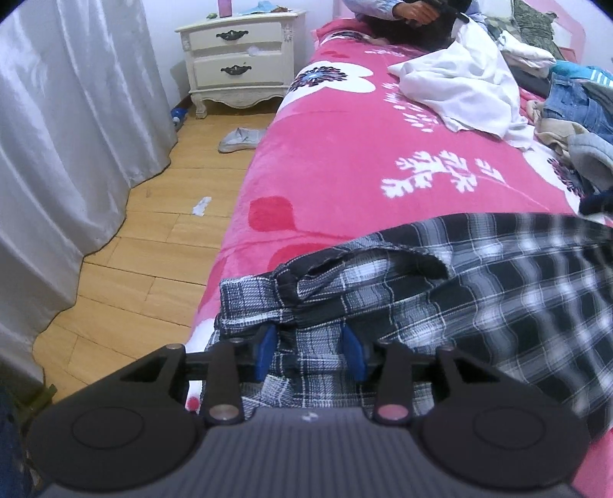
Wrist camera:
The pale shoe seen at 241,138 and the point at 361,77 differ in depth, and the closer of them is the point at 361,77.
The plaid garment seen at 440,299 has a depth from the camera of 17.2 cm.
In the real scene, the pale shoe seen at 241,138 and the plaid garment seen at 440,299 are separated by 117.4 cm, point to point.
The camera's distance to the point at 77,138 comes out to 65.5 cm.
